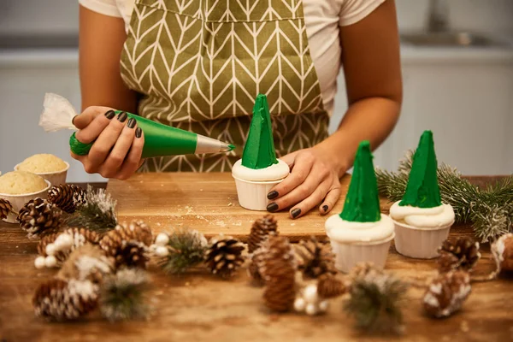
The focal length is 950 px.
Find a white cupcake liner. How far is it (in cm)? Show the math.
Pixel: (360, 254)
Edge pixels: (335, 256), (389, 249)
Size in the image = sqrt((389 - 335)**2 + (256 - 249)**2) = 54 px
Physical size ~ 5.7 cm
Depth = focal length * physical size / size in the image = 950 * 5.7 / 54 = 100.3 cm
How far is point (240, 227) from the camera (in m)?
1.127
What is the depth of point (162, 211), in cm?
118.0
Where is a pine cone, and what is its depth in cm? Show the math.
Pixel: (279, 274)
Edge pixels: (277, 236), (280, 311)
Size in the image = sqrt((280 - 277)**2 + (311 - 236)**2) = 75 px
Physical size ~ 7.3 cm
Depth = focal length * physical size / size in the image = 950 * 7.3 / 75 = 92.5 cm
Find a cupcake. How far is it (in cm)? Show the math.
Pixel: (361, 220)
Edge pixels: (357, 262), (366, 141)
Size in the image = sqrt((366 - 357)**2 + (262 - 141)**2) = 121 px
Physical size ~ 12.6 cm
Depth = focal length * physical size / size in the image = 950 * 12.6 / 121 = 98.9 cm
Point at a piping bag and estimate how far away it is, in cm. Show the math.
Pixel: (150, 131)
Edge pixels: (41, 115), (231, 150)
Size in the image = sqrt((231 - 41)**2 + (150 - 115)**2) = 193 px
Physical size ~ 23.9 cm
Depth = focal length * physical size / size in the image = 950 * 23.9 / 193 = 117.6 cm
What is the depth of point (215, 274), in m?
1.002
